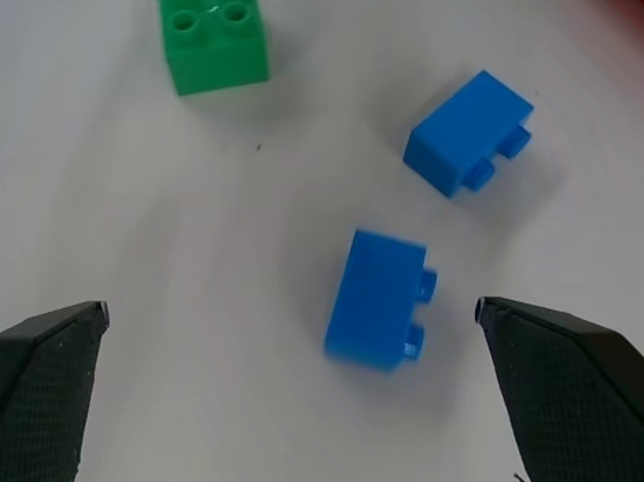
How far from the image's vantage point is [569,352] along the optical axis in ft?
0.259

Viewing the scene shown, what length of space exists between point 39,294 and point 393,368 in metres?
0.108

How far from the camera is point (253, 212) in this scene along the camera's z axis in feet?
0.557

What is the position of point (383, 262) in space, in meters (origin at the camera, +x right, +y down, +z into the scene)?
(0.016, 0.006, 0.146)

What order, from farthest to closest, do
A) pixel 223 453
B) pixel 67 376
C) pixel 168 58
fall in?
pixel 168 58 > pixel 223 453 > pixel 67 376

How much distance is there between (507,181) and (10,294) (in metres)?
0.156

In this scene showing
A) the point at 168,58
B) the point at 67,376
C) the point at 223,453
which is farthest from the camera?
the point at 168,58

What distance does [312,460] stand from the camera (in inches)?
5.43

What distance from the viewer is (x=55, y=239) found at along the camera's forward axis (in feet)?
0.545

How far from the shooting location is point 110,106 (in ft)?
0.613

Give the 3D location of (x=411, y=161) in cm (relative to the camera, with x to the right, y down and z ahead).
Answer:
(2.7, -2.4, 17.2)

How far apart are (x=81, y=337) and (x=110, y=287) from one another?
0.076 metres

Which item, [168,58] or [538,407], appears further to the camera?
[168,58]

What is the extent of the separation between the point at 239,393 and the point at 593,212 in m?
0.116

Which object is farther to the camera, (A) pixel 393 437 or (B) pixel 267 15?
(B) pixel 267 15

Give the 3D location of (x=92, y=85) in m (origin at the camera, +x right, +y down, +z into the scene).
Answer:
(-0.082, -0.056, 0.190)

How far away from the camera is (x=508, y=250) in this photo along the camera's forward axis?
0.163 m

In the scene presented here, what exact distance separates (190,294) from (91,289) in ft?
0.102

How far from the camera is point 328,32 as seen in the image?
0.198 metres

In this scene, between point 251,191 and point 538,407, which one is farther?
point 251,191

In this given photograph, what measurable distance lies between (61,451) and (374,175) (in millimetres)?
124

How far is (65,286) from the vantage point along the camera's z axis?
0.525 ft

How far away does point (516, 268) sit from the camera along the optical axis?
160 millimetres
